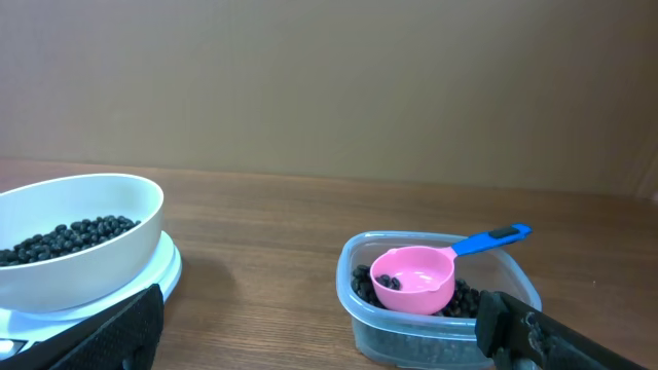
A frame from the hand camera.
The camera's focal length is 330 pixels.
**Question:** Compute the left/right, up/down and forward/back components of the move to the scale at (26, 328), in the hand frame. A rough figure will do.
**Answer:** left: 251 millimetres, down: 154 millimetres, forward: 128 millimetres

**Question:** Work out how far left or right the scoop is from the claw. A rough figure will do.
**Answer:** right: 89 millimetres

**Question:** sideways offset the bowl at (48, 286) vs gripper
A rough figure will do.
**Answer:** left: 209 millimetres

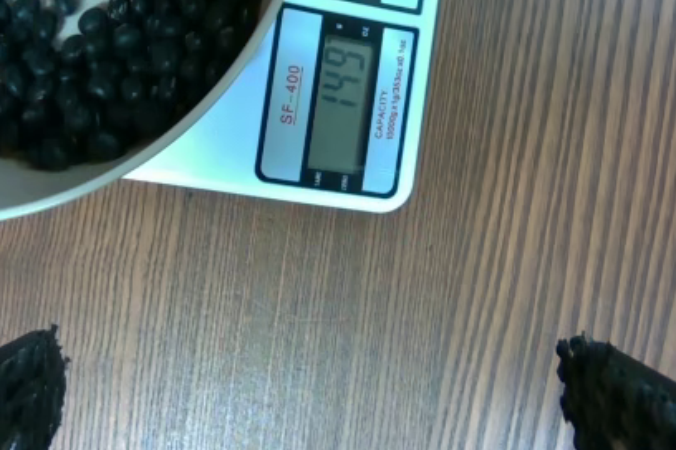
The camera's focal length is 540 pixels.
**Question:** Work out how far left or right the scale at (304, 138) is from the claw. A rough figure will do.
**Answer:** left: 8 millimetres

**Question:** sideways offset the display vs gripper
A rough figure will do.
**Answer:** right: 4 millimetres

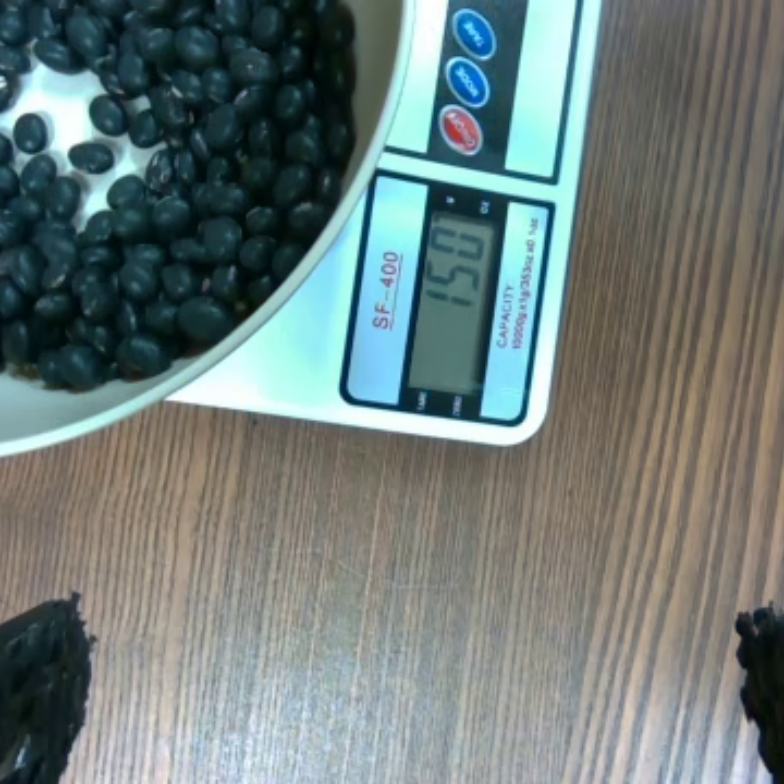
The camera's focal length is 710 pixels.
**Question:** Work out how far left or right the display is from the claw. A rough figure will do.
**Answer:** right: 4 millimetres

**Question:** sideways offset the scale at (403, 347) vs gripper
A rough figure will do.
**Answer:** left: 8 millimetres

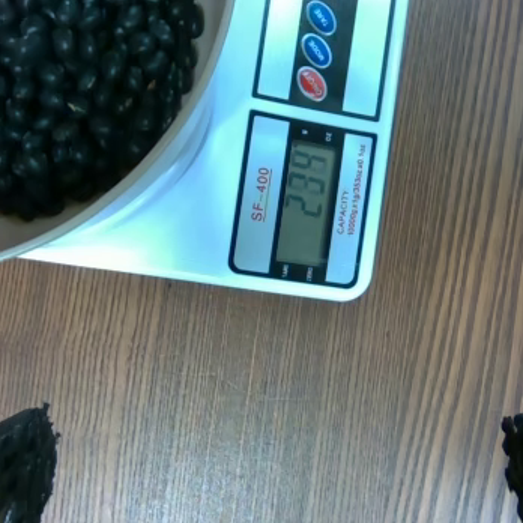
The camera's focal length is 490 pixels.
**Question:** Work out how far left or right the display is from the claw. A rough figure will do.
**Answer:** right: 4 millimetres

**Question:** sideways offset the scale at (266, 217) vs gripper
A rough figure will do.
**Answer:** left: 11 millimetres

